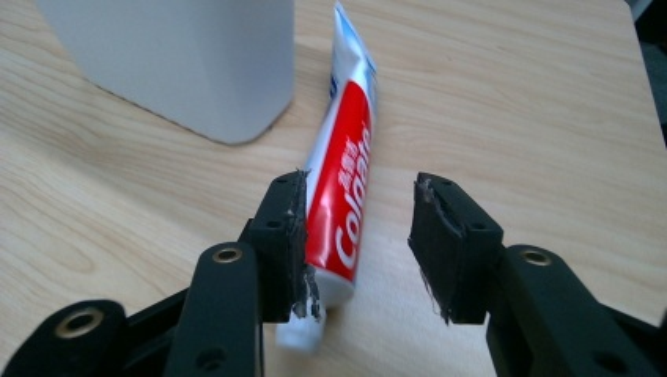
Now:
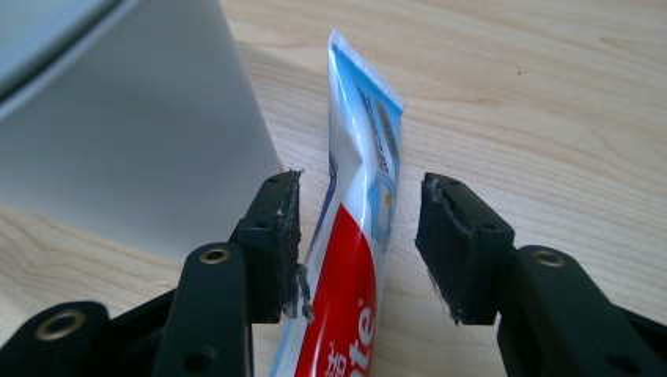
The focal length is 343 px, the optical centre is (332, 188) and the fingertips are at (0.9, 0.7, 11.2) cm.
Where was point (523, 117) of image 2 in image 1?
[453, 80]
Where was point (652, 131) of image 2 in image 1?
[531, 92]
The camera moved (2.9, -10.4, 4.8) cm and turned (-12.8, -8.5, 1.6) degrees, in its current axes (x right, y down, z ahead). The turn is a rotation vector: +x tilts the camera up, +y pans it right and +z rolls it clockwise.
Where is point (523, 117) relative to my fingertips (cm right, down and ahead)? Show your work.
In image 1: (453, 80)
Lens distortion: small
Without the rotation = (453, 80) rotated by (12.8, 8.5, -1.6) degrees = (527, -29)
Shift in y = -29 - 117 = -146 px
Pixels from centre = -29 - 188 = -217 px
Depth = (focal length × move down - pixels from centre × move ahead) / shift = (343 × (-10.4) - (-217) × 4.8) / (-146) = (-3567.2 - (-1041.6)) / (-146) = -2525.6 / (-146) = 17.3 cm
Right of the camera = (x - centre x) × depth / focal length = (523 - 332) × 17.3 / 343 = 9.6 cm
Down from the camera = (y - centre y) × depth / focal length = (117 - 188) × 17.3 / 343 = -3.6 cm
From the fingertips = (right, down, depth) - fingertips = (9.6, -3.6, 17.3) - (0.9, 0.7, 11.2) = (8.7, -4.3, 6.1) cm
Would the fingertips close on that exact spot? no
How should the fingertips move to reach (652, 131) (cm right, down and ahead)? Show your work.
In image 1: (531, 92)
Lens distortion: small
Without the rotation = (531, 92) rotated by (12.8, 8.5, -1.6) degrees = (628, -23)
Shift in y = -23 - 131 = -154 px
Pixels from centre = -23 - 188 = -211 px
Depth = (focal length × move down - pixels from centre × move ahead) / shift = (343 × (-10.4) - (-211) × 4.8) / (-154) = (-3567.2 - (-1012.8)) / (-154) = -2554.4 / (-154) = 16.6 cm
Right of the camera = (x - centre x) × depth / focal length = (652 - 332) × 16.6 / 343 = 15.5 cm
Down from the camera = (y - centre y) × depth / focal length = (131 - 188) × 16.6 / 343 = -2.8 cm
From the fingertips = (right, down, depth) - fingertips = (15.5, -2.8, 16.6) - (0.9, 0.7, 11.2) = (14.6, -3.5, 5.4) cm
Would the fingertips close on that exact spot? no
